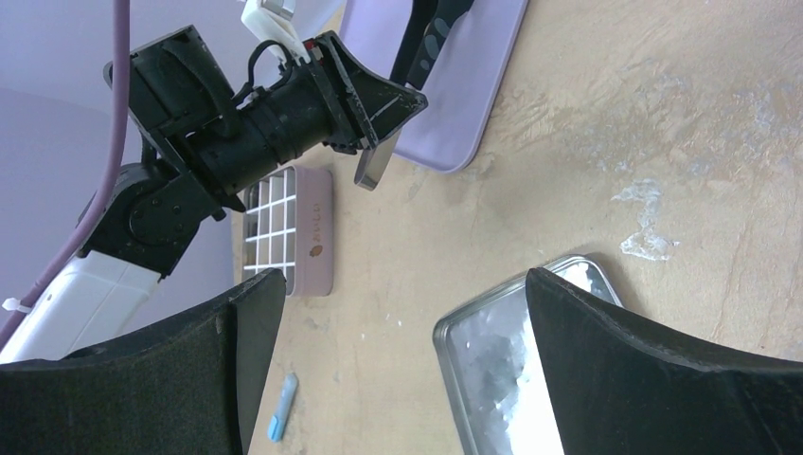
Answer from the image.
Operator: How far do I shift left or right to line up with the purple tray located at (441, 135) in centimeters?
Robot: Right by 3.6 cm.
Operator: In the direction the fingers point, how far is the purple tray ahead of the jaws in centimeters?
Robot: 27.2 cm.
